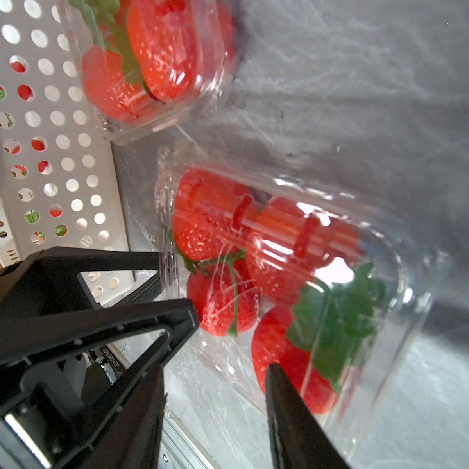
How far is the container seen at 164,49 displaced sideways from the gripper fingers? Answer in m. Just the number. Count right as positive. -0.019
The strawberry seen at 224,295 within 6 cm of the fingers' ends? yes
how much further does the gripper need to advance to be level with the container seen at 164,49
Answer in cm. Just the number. 4.7
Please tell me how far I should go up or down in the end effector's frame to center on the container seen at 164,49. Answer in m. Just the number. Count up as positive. 0.099
